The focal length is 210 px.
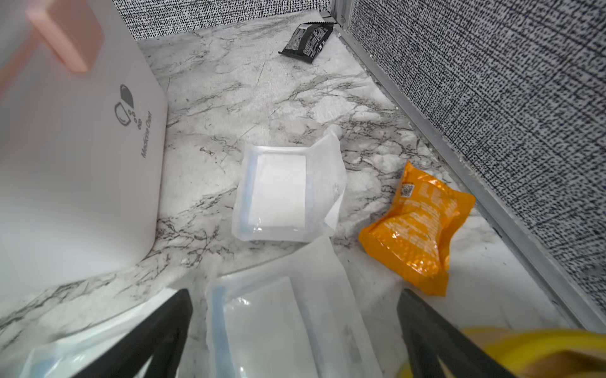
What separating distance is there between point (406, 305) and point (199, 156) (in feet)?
0.727

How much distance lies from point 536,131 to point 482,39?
0.352ft

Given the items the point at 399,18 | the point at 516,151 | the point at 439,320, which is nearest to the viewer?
the point at 439,320

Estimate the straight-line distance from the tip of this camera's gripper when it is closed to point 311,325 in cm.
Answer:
6.2

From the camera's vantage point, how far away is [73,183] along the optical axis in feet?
0.370

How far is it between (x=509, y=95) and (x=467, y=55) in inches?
2.57

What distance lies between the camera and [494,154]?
0.243 meters

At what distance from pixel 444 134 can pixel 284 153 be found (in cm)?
22.4

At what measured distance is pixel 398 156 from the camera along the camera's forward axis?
0.750 feet

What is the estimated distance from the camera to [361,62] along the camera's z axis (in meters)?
0.340

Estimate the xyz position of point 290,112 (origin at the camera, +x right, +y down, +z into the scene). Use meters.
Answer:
(-0.006, -0.083, 0.265)

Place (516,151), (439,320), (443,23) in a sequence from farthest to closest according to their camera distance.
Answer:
(443,23) > (516,151) > (439,320)

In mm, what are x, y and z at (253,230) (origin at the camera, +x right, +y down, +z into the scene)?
(-35, 37, 179)

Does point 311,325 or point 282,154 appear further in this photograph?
point 282,154

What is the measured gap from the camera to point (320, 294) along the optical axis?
15.2cm

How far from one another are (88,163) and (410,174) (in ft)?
0.782

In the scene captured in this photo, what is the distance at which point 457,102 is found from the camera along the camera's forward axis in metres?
0.268

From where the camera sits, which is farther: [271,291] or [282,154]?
[282,154]

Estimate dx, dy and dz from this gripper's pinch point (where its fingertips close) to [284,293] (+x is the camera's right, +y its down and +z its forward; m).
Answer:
(-0.008, 0.025, 0.061)

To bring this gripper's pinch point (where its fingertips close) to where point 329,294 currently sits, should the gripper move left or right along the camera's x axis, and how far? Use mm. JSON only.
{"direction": "right", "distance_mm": 23}

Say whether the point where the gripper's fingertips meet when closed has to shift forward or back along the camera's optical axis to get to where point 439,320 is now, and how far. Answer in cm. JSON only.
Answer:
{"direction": "back", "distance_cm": 2.2}

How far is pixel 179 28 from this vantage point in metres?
0.374

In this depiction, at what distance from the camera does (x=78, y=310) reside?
0.155 m

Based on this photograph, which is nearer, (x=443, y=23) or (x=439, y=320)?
(x=439, y=320)

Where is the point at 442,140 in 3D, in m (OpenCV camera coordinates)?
(0.185, -0.051, 0.266)

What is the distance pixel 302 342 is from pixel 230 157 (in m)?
0.170

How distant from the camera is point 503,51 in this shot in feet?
0.717
